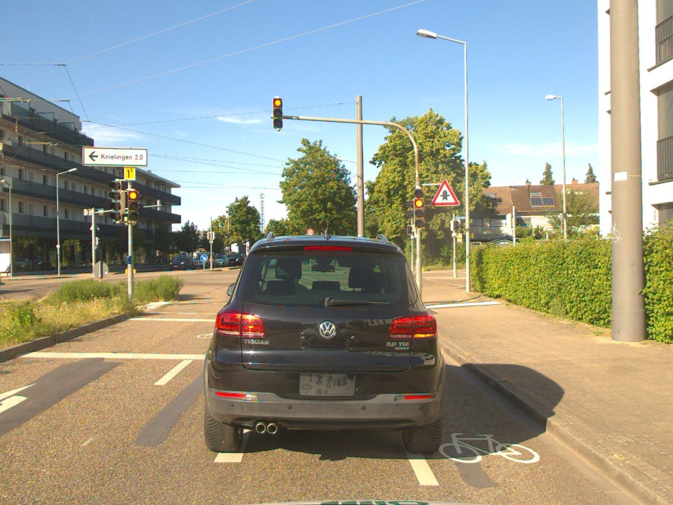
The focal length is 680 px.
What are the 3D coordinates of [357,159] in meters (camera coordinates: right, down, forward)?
(1.63, -6.73, 51.77)

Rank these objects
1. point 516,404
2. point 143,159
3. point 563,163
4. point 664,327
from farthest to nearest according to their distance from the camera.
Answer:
1. point 563,163
2. point 143,159
3. point 664,327
4. point 516,404

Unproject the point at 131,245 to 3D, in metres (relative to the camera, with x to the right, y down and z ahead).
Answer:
(-22.44, -0.67, 74.49)

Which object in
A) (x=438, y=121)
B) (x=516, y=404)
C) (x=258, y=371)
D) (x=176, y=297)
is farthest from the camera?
(x=438, y=121)

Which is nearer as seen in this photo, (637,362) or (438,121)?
(637,362)

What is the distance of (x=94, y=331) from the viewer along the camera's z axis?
13181mm

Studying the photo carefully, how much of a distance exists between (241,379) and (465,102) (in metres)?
20.4

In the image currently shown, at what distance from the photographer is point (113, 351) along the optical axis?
34.5 ft

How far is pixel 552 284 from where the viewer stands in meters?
15.0

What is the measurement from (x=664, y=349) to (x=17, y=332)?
33.1 feet

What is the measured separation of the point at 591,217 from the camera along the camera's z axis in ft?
202

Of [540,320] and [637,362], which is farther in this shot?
[540,320]

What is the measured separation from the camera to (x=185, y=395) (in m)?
7.36

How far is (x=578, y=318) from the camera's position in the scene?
1396 cm

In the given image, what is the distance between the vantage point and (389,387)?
181 inches

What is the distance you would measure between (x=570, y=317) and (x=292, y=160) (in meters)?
56.2

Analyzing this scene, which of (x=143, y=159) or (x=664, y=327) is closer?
(x=664, y=327)

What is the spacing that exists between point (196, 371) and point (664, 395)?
5536 mm

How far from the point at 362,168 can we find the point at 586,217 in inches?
926

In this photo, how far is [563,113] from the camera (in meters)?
31.7

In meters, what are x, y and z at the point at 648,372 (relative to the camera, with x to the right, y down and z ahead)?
(3.69, 1.35, 8.01)

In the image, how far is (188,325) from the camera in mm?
14353

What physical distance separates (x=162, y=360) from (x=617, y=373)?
609 cm
